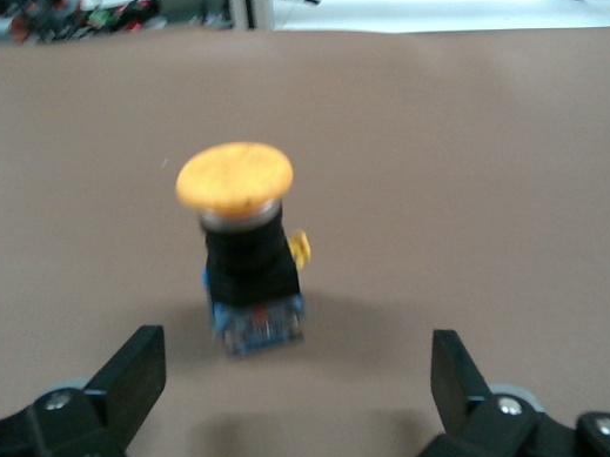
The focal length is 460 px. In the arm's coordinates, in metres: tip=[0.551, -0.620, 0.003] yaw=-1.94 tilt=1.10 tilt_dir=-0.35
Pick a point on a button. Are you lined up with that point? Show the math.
Button: pixel (242, 251)
Going straight down, the gripper lands at: (301, 370)
Gap right in the image ≈ -0.018 m
Gap up in the image ≈ 0.017 m
Image right, in the arm's axes = (cos(yaw), sin(yaw)) = (cos(-1.94), sin(-1.94)) = (-0.361, -0.933)
Image up, in the arm's axes = (-sin(yaw), cos(yaw)) = (0.933, -0.361)
Move = gap right × image right + gap up × image up = -0.018 × (-0.361, -0.933) + 0.017 × (0.933, -0.361) = (0.022, 0.011) m
New position = tip + move = (0.551, -0.620) + (0.022, 0.011) = (0.573, -0.609) m
Length of the move = √(0.022² + 0.011²) = 0.025 m
Lined up (within 0.02 m)? 0.025 ≥ 0.02, so no
